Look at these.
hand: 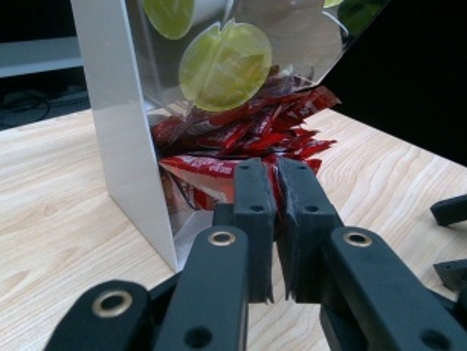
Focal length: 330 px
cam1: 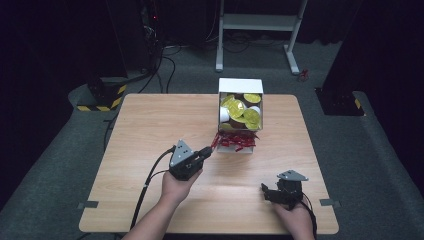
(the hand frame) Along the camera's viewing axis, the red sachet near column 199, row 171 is 16.7 cm out.
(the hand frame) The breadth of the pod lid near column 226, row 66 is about 5.1 cm.
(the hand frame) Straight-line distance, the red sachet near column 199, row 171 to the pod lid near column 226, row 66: 5.6 cm.
